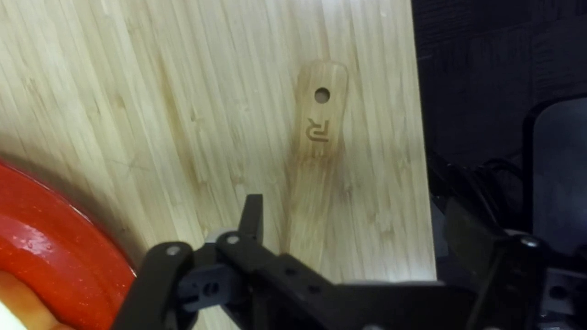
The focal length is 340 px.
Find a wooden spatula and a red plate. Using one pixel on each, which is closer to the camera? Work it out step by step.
Wooden spatula: at (323, 78), depth ≈ 16.6 cm
Red plate: at (60, 255), depth ≈ 21.7 cm
Compare the depths: 16.6 < 21.7
Closer to the camera: wooden spatula
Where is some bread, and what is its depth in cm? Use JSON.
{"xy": [21, 301], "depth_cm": 21.9}
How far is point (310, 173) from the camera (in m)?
0.179
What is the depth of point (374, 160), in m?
0.184
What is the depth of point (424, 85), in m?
0.993
